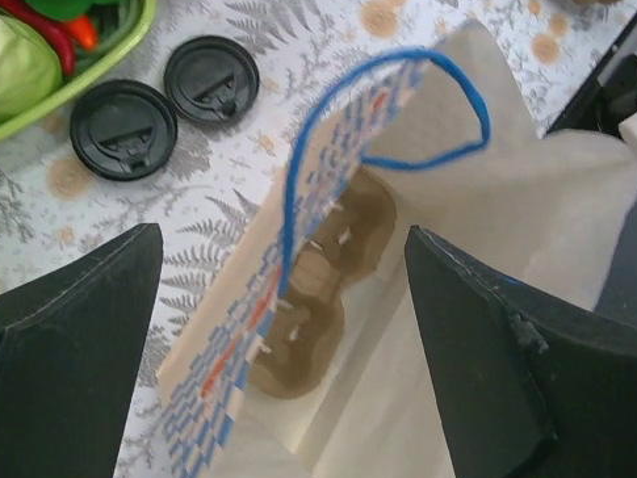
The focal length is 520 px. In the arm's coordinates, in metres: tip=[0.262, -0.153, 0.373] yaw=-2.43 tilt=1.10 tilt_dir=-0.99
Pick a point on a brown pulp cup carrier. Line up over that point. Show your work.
Brown pulp cup carrier: pixel (318, 288)
Spot straight below the gripper: (191, 270)
Offset right in the picture ≈ 0.110 m
Offset up in the picture ≈ -0.016 m
Picture right, in the arm's axes = (cos(yaw), sin(yaw)) = (cos(-2.43), sin(-2.43)) = (-0.757, -0.653)
Picture up, in the arm's axes = (-sin(yaw), cos(yaw)) = (0.653, -0.757)
Move = offset right × picture right + offset up × picture up = 0.110 × (-0.757, -0.653) + (-0.016) × (0.653, -0.757) = (-0.094, -0.060) m
Target = tip + move = (0.262, -0.153) + (-0.094, -0.060) = (0.168, -0.213) m
Length of the move = √((-0.094)² + (-0.060)²) = 0.112 m
Lined up before the move (within 0.02 m)? 0.112 ≥ 0.02, so no
